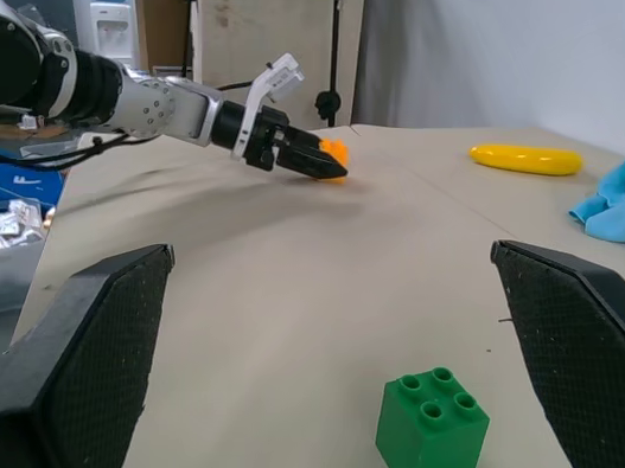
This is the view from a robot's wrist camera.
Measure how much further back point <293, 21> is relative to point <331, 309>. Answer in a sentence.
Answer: The depth offset of point <293, 21> relative to point <331, 309> is 76.2 cm.
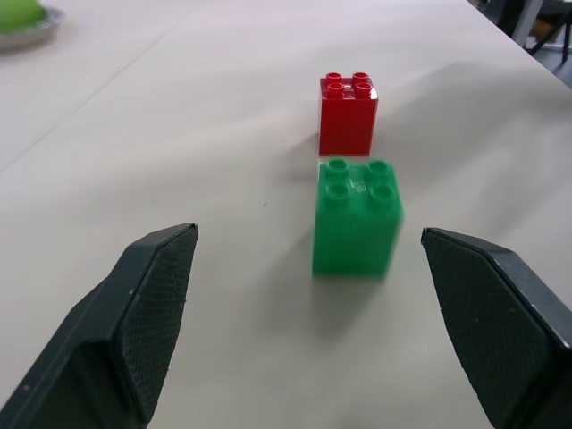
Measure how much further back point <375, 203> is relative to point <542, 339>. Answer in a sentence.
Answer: The depth offset of point <375, 203> relative to point <542, 339> is 7.3 cm.
